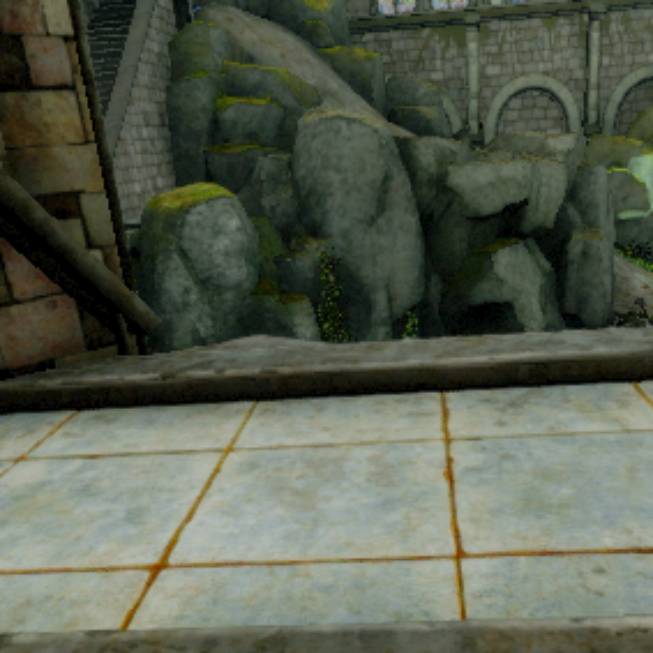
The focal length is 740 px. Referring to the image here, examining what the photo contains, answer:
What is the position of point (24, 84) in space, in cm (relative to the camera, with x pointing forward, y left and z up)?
(729, 267, 207)

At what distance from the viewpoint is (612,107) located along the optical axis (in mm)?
32047

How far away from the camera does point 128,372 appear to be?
541cm

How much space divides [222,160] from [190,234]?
7.09 meters

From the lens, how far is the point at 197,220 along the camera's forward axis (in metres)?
17.3

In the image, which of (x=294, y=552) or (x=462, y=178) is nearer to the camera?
(x=294, y=552)

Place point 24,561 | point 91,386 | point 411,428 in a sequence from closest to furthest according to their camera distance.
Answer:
point 24,561 → point 411,428 → point 91,386

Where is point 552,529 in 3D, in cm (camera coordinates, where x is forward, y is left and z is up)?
(311, -101, -91)

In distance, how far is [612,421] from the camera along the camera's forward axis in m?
4.26

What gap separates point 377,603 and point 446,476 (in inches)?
45.7

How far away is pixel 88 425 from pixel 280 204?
15.3 meters

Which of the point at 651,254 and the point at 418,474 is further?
the point at 651,254

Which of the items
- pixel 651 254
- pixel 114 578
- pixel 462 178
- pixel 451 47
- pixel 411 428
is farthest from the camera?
pixel 451 47

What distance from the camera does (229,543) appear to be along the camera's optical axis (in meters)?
3.29

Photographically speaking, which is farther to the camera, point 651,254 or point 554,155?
point 651,254

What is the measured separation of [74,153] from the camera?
7617 millimetres

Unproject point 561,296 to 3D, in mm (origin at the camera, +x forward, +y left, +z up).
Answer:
(22349, -7170, 787)

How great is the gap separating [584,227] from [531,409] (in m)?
19.6

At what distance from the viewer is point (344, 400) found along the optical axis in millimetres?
5089

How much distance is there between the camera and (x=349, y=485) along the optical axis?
376cm

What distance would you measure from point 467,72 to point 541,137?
36.8ft

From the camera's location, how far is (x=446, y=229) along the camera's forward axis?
793 inches

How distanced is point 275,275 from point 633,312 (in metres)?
11.1
